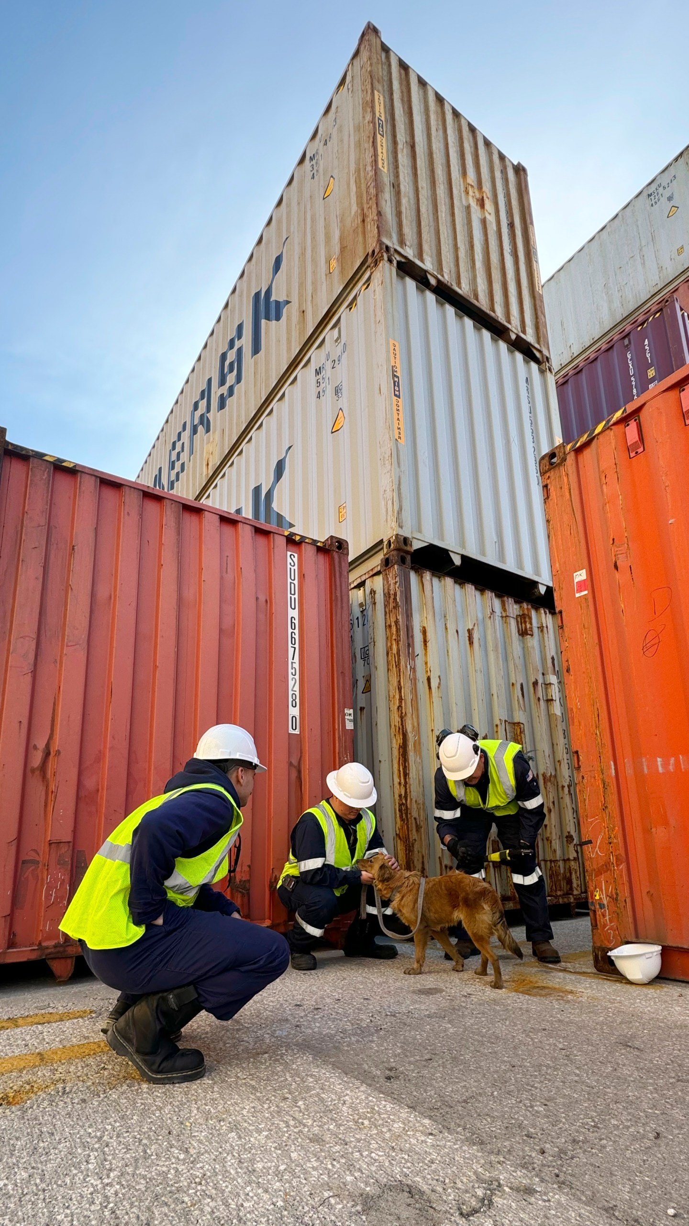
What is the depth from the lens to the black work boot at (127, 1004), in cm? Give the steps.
Opposite edges: (100, 1027), (179, 1032)
True span parallel to the image plane ≈ 32.8 cm
Apparent span = √((179 − 100)² + (1032 − 1027)²) = 79 px
Focal length ≈ 700 px
Depth = focal length × true span ÷ apparent span = 700 × 32.8 ÷ 79 = 290.6 cm
